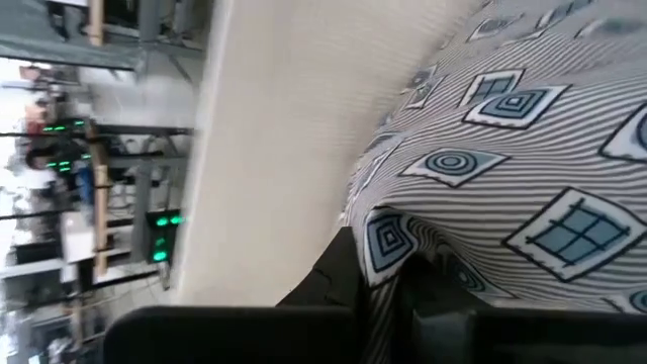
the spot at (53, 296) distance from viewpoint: 2895 mm
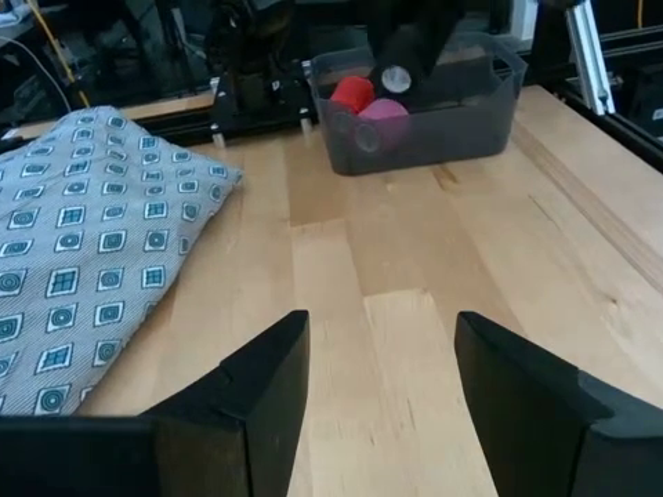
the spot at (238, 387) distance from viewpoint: 67 mm
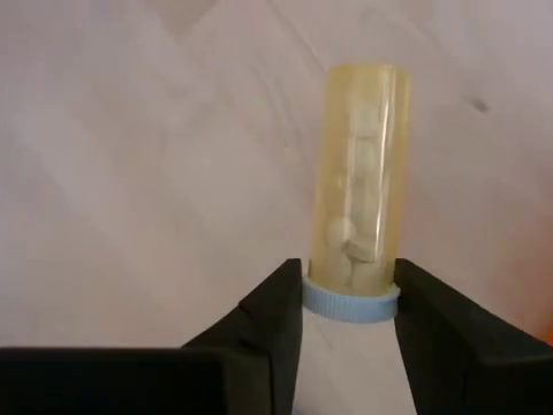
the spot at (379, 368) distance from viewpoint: 182 mm
